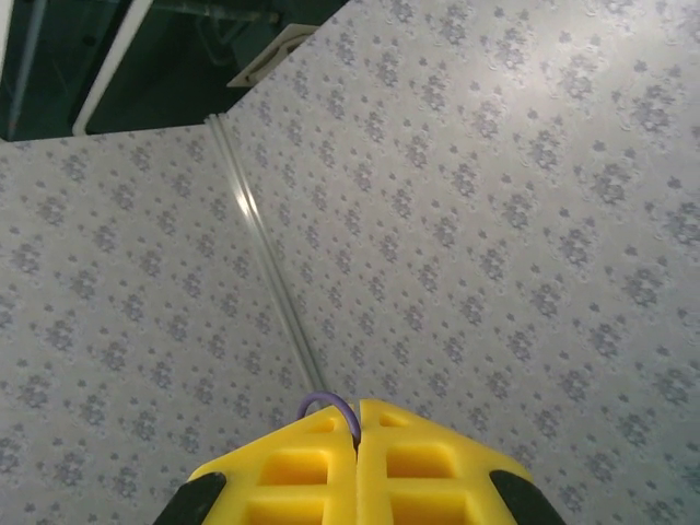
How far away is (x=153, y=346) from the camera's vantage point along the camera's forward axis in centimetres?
75.5

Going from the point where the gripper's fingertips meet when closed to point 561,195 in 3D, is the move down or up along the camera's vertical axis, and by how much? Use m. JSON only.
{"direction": "up", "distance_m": 0.121}

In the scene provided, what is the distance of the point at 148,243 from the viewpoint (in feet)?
2.567

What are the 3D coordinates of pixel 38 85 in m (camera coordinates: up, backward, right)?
(1.304, -3.112, -2.301)

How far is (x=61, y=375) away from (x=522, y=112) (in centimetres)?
76.5

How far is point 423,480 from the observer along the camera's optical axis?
6.2cm

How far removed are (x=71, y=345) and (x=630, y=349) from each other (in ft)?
2.649

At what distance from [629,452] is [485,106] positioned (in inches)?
19.96

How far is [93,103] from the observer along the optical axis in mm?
2737

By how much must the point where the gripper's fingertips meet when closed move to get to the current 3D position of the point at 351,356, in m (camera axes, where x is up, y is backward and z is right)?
(-0.158, -0.795, -0.001)

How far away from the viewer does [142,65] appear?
11.759 ft

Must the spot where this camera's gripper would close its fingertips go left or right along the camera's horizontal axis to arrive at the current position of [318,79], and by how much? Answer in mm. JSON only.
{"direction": "left", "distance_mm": 57}

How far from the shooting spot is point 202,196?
876 millimetres

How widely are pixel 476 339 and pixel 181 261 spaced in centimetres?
55.9

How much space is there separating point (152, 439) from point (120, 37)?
2.289m

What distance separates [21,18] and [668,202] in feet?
9.186

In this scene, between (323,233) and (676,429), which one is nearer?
(676,429)

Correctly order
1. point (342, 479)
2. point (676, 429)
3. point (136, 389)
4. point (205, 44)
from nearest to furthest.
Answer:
point (342, 479)
point (676, 429)
point (136, 389)
point (205, 44)

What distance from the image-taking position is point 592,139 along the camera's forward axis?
494 millimetres

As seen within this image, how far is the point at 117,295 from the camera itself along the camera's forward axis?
2.397ft

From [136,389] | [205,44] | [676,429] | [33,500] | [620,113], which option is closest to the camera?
[620,113]

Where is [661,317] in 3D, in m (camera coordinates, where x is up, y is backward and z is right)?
(-0.065, -0.503, 0.369)

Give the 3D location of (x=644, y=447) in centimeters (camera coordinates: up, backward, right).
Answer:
(-24.5, -56.1, 38.9)

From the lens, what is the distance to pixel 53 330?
65.6cm

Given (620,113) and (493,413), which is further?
(493,413)

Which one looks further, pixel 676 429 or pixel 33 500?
pixel 33 500

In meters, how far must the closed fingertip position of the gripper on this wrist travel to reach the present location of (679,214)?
0.521
